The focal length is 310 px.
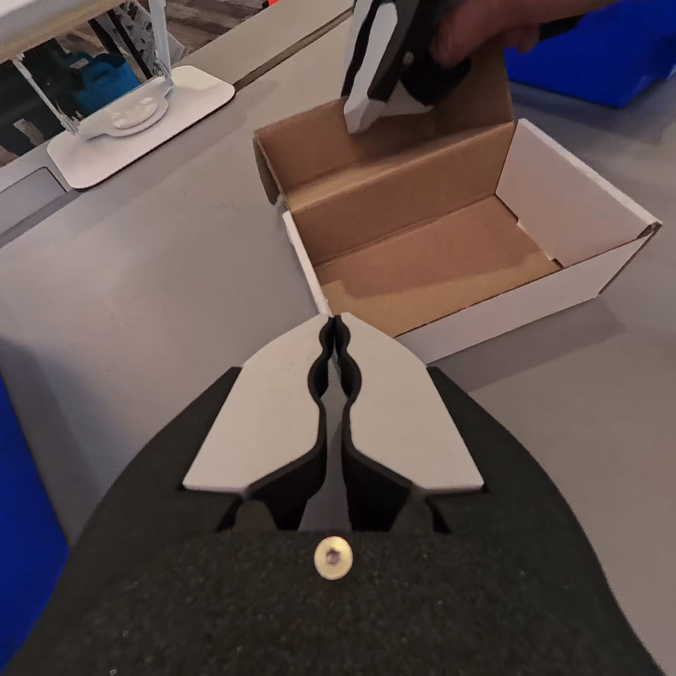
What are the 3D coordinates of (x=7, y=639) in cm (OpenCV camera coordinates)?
(-12.4, 11.3, 11.6)

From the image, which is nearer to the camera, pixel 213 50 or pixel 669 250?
pixel 669 250

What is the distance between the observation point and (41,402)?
22.3 cm

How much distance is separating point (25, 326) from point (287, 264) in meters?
0.231

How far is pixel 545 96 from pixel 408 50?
0.196m

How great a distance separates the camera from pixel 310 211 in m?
0.195

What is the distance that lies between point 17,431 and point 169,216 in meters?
0.207

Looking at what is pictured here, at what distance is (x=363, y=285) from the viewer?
0.214 metres

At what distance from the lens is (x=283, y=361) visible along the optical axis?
0.097 metres

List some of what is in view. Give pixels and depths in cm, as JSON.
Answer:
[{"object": "white cardboard mailer box", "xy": [469, 251], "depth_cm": 21.1}, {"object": "grey table", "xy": [148, 275], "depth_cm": 26.6}]

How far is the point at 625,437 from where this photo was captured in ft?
0.486

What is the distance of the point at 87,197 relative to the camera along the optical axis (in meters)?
0.343

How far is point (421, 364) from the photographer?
9.6 centimetres

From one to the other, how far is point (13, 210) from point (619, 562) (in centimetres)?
58.9

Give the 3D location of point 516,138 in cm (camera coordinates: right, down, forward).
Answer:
(11.1, -12.4, 19.5)

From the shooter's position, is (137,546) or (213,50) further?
(213,50)

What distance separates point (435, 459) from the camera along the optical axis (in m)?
0.068

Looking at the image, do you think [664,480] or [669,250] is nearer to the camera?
[664,480]
